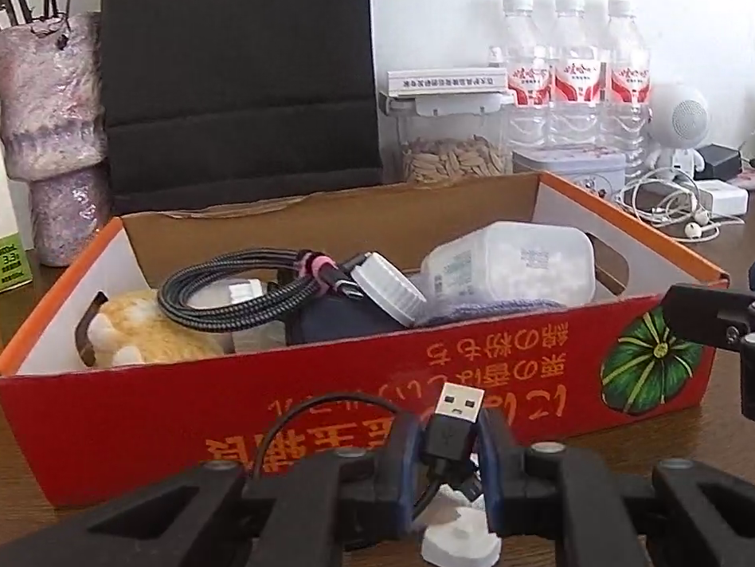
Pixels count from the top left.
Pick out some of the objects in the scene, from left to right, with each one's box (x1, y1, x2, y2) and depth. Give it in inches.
- coiled black cable: [157, 248, 362, 333]; 10.4 in
- clear plastic container: [187, 275, 287, 354]; 11.2 in
- clear plastic container: [388, 94, 511, 183]; 21.4 in
- clear plastic container: [419, 221, 596, 313]; 10.9 in
- plastic water bottle: [602, 0, 651, 181]; 24.9 in
- white plastic adapter: [695, 179, 749, 218]; 22.3 in

